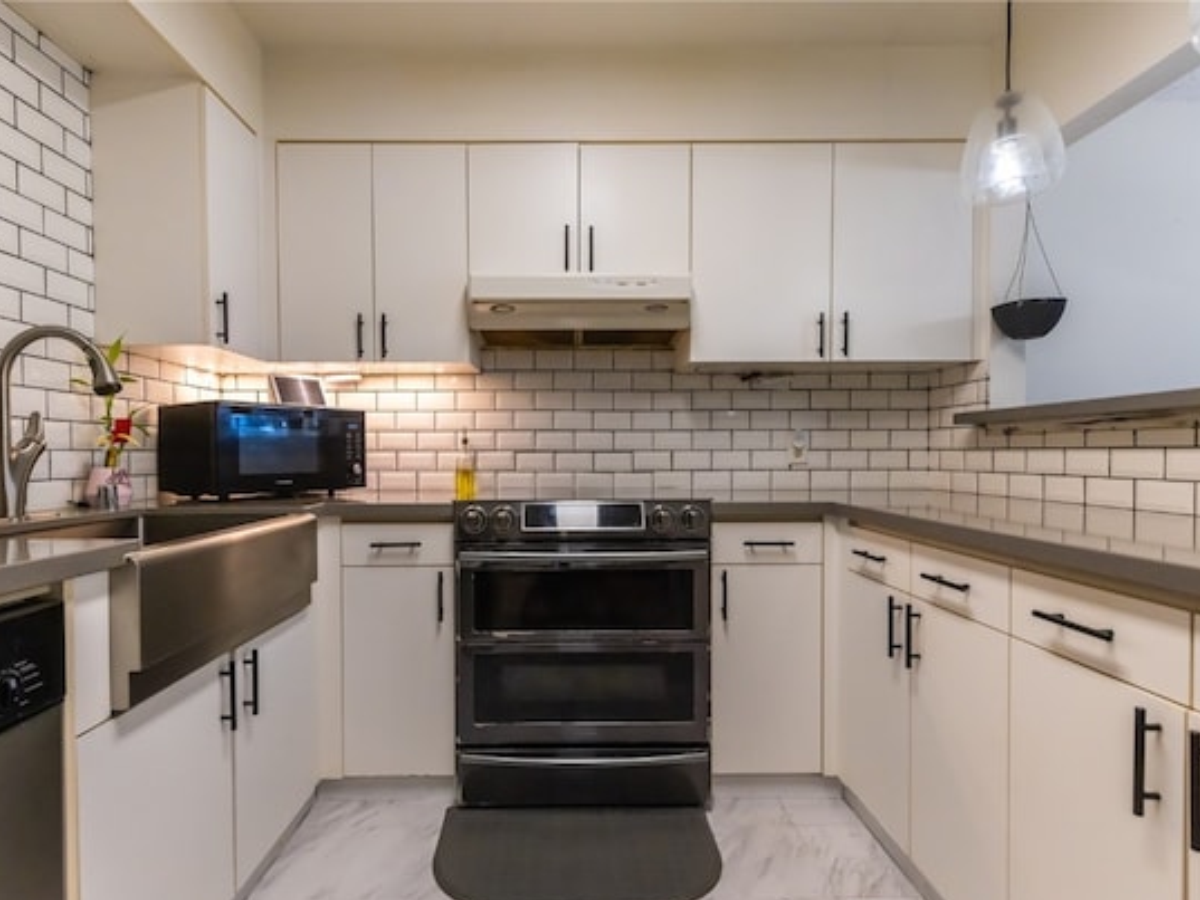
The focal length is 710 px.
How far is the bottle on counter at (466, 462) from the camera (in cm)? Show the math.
Endpoints: (463, 431), (466, 501)
Actual span ≈ 25.6 cm
Span in pixels = sqrt((466 - 463)^2 + (501 - 431)^2) = 70 px
Distance from the camera = focal length * actual span / span in pixels = 710 * 25.6 / 70 = 259.7 cm
